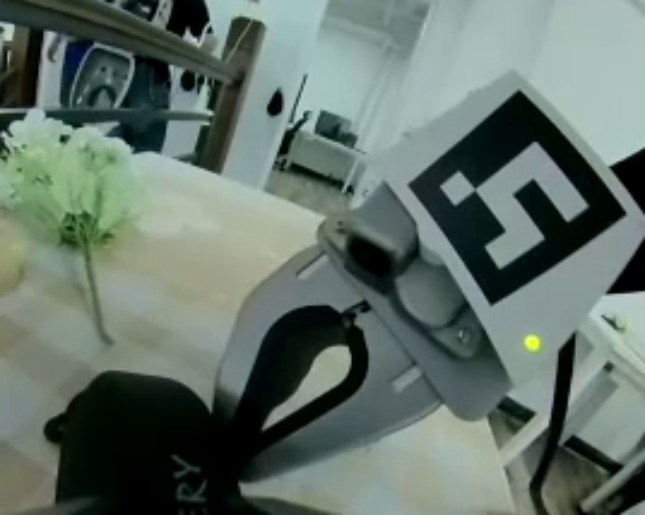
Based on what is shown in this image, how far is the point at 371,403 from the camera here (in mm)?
148

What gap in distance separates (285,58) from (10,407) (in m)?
3.696

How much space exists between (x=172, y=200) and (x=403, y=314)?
0.427 m

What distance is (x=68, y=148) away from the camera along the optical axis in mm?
286

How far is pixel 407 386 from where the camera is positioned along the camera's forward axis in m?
0.148

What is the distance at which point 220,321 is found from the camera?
281mm

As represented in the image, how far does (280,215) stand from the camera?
641 mm

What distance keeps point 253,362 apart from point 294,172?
5.964m

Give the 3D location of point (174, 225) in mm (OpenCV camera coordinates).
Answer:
(-173, -44, 418)

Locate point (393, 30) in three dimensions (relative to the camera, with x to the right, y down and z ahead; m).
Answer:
(1.089, -2.917, 4.780)

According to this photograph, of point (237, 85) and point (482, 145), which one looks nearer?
point (482, 145)

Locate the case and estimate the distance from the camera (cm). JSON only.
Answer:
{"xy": [135, 446], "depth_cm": 9.4}

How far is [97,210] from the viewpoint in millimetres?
281

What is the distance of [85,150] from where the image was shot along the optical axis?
0.308 m

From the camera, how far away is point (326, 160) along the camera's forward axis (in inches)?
233.85

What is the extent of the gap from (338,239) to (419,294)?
1.62 inches

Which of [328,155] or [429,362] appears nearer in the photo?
[429,362]

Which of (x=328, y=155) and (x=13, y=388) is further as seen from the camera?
(x=328, y=155)
